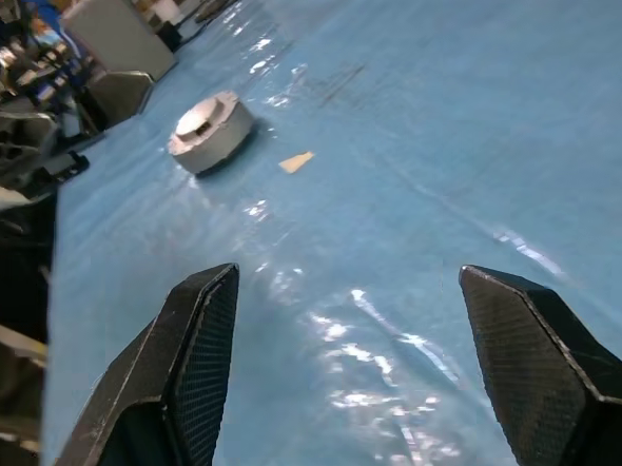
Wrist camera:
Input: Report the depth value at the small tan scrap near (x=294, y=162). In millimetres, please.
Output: It's 336mm away.
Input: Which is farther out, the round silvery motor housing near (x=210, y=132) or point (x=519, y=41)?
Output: It's the round silvery motor housing near (x=210, y=132).
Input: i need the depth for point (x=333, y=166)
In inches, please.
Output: Roughly 12.1in.
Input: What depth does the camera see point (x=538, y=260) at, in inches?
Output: I'd say 7.3in.
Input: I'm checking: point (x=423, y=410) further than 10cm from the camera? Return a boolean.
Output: true
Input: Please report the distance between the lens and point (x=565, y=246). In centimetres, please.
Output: The camera is 18.5cm from point (x=565, y=246).
